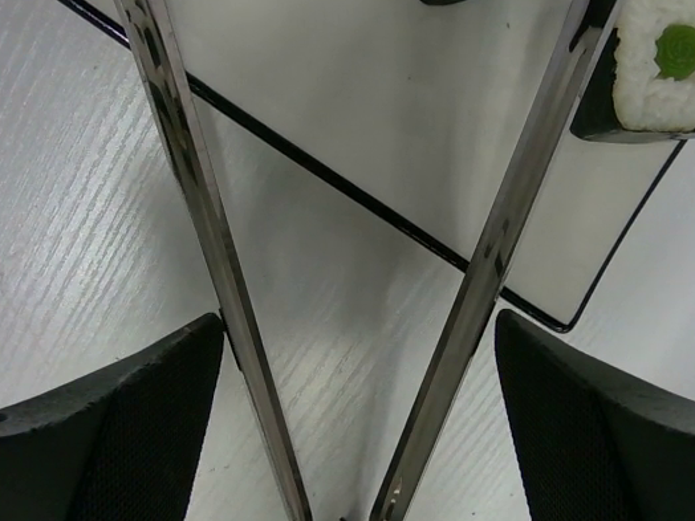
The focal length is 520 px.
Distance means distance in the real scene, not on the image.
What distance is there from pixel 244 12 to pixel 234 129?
1.20 inches

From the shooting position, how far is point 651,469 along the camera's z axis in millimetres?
69

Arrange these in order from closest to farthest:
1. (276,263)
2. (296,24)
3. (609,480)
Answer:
1. (609,480)
2. (296,24)
3. (276,263)

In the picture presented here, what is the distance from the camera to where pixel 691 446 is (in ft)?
0.198

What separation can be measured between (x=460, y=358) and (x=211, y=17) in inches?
4.86

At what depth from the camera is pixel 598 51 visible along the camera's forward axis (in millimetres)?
136

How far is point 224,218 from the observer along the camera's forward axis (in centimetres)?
15.2

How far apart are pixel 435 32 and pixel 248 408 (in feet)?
0.424

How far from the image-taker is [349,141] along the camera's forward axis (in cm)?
15.0

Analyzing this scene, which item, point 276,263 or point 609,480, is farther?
point 276,263

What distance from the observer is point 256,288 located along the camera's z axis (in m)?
0.160

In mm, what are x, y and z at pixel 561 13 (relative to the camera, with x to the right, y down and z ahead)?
(64, -73, 151)

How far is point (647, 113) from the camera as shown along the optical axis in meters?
0.135

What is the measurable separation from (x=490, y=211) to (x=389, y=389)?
69mm

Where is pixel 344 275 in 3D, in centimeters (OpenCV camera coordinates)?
(-0.1, 0.5, 16.4)

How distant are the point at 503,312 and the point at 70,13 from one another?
138mm

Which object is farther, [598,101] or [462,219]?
[462,219]

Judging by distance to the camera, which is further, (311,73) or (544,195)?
(544,195)

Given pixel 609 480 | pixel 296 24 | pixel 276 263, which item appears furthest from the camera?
pixel 276 263

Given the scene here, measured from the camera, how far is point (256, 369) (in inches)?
6.56

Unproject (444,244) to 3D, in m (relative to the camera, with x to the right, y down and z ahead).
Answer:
(0.031, -0.005, 0.164)

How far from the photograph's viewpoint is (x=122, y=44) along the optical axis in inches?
5.31

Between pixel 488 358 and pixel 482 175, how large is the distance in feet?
0.216
